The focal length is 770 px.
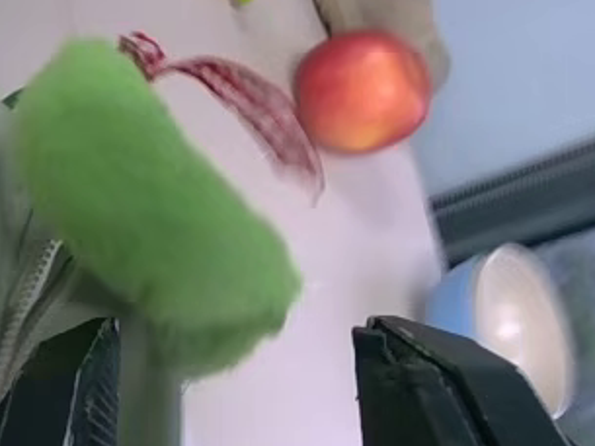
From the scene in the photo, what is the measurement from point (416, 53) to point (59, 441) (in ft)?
1.47

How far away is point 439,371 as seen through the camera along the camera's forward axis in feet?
0.27

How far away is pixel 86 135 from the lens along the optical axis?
4.20 inches

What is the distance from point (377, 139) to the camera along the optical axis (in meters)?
0.47

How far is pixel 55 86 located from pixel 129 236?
1.00 inches

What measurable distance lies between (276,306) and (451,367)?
3.2 cm

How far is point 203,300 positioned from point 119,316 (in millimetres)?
17

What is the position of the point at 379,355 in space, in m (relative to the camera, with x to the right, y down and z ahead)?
(0.010, 0.016, 0.095)

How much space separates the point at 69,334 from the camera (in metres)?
0.09

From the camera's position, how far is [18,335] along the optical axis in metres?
0.11

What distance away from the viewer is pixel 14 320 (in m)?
0.11

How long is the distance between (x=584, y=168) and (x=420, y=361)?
0.64m

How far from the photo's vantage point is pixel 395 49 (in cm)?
46.9

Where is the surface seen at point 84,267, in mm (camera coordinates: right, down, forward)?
(-31, 7, 110)

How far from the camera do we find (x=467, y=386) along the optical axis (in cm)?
7.7

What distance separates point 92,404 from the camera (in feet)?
0.26

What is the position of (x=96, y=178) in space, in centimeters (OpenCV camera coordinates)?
(-2.8, -0.6, 10.5)
